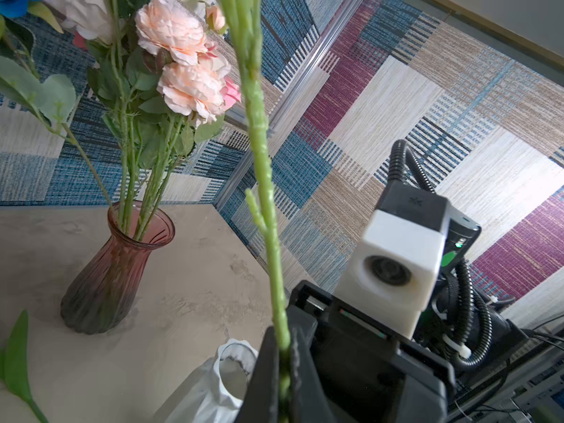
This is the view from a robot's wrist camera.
Reading the image line by line, starting at the top like a page of text, which of the pink rose at (170, 30) or the dark red vase comes later?
Answer: the dark red vase
Does the dark red vase fail to be nearer the lens than the pink rose at (170, 30)?
Answer: yes
Someone directly behind the camera, looking where it looks, wants to face the dark red vase. Should they turn left or right?
Answer: left
